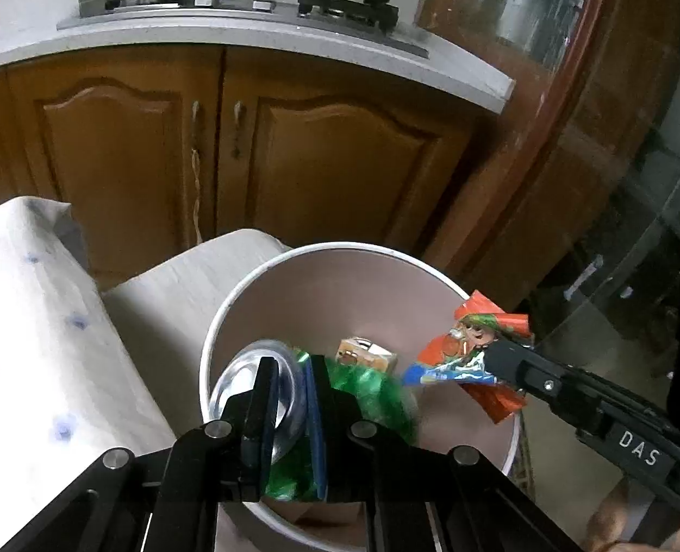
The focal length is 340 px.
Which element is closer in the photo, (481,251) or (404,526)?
(404,526)

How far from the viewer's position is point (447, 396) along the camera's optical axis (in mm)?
260

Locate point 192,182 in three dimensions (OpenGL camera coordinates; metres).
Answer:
(-0.282, 0.184, -0.588)

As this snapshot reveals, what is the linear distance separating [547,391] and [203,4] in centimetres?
70.4

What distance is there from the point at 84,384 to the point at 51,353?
0.103ft

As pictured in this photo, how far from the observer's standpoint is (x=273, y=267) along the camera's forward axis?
0.692 feet

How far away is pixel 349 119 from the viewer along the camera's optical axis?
21.14 inches

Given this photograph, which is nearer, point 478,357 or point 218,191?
point 478,357

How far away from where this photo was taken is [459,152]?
596 millimetres

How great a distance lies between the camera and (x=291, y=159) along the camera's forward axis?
0.59 metres

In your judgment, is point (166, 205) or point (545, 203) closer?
point (545, 203)

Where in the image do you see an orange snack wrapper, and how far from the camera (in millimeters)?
(473,326), 146 millimeters

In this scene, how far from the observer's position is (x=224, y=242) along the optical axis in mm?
537

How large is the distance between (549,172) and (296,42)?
464 mm

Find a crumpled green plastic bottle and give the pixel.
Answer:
(359, 386)

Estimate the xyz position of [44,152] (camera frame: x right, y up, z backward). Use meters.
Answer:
(-0.597, 0.267, -0.457)

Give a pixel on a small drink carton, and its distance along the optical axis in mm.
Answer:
[367, 353], 292 mm

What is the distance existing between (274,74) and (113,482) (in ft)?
1.81

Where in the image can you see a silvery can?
[249, 375]

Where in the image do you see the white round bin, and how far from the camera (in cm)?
[244, 299], 19.5 cm

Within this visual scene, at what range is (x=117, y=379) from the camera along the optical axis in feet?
0.54

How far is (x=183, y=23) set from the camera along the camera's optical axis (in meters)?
0.36
